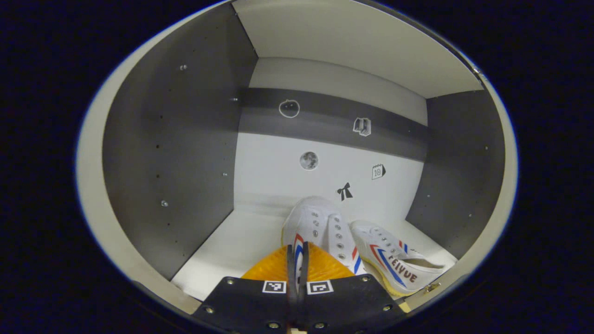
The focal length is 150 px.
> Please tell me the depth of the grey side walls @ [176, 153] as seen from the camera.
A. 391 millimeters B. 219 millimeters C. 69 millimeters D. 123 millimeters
D. 123 millimeters
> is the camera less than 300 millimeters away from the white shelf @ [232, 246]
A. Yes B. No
A. Yes
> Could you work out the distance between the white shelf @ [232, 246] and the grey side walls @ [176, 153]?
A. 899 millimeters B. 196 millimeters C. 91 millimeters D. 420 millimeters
B. 196 millimeters
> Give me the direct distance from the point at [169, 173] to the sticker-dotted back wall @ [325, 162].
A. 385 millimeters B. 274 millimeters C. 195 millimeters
B. 274 millimeters
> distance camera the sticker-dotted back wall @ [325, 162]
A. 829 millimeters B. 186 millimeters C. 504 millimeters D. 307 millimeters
D. 307 millimeters
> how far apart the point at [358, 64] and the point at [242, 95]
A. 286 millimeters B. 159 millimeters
A. 286 millimeters
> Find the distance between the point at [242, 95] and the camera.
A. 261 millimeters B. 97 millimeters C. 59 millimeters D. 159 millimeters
A. 261 millimeters
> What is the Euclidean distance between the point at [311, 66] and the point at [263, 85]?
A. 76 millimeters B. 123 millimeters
B. 123 millimeters
